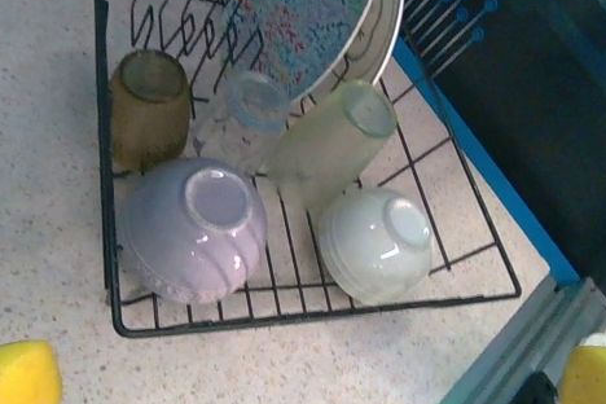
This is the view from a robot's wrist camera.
If a cursor moved straight across the picture from left to right, would it pass the brown cup seen at (150,106) before the pale cup seen at (333,128)?
=> Yes
From the camera's view, which of left or right makes the statement 'the brown cup seen at (150,106) lies to the ___ of the pale cup seen at (333,128)' true?
=> Left
